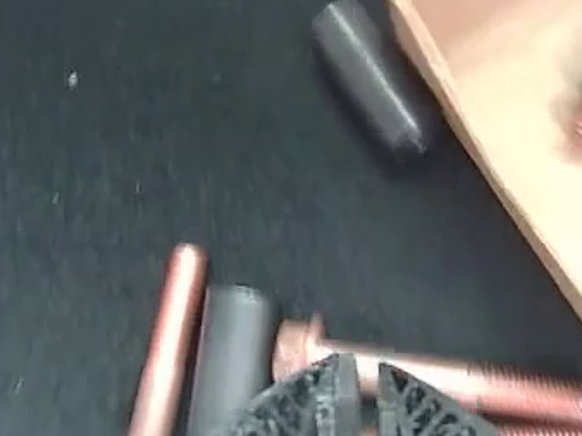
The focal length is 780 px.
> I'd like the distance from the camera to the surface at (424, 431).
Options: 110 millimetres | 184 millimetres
110 millimetres
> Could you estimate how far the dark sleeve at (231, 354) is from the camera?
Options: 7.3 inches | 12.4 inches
7.3 inches
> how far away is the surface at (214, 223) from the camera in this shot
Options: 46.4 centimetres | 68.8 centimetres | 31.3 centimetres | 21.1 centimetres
21.1 centimetres
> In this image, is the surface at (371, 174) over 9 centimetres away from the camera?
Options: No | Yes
Yes
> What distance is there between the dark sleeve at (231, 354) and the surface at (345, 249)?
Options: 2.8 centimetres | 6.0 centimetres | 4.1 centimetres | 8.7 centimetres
4.1 centimetres
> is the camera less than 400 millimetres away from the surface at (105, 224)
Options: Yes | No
Yes
